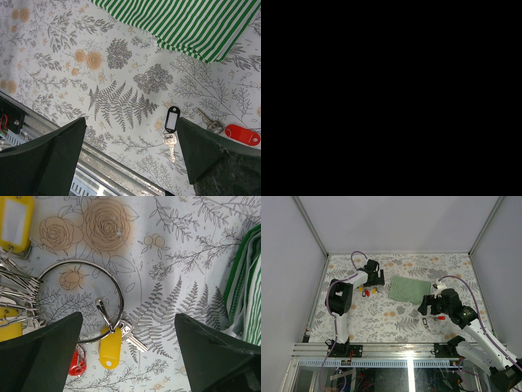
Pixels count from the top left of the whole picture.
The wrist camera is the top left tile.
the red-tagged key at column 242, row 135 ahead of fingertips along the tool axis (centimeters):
3.5
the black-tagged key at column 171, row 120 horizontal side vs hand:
right
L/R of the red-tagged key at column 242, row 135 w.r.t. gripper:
right
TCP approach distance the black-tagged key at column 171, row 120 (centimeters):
7.5
